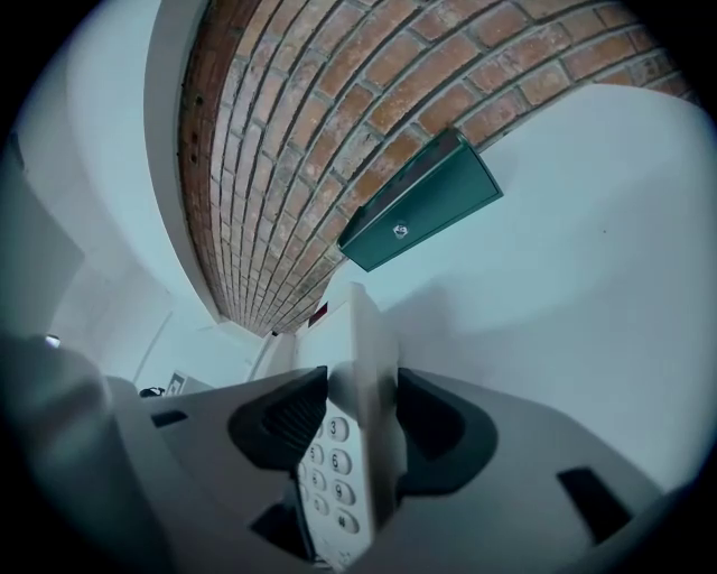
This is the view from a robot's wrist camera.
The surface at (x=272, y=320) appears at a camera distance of 1322mm.
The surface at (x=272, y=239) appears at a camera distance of 545mm.
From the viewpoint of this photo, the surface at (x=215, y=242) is 666mm away.
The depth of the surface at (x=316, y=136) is 270mm.
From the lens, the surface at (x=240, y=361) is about 2049mm away.
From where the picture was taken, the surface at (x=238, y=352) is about 2066mm away.
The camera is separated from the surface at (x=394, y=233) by 229mm.
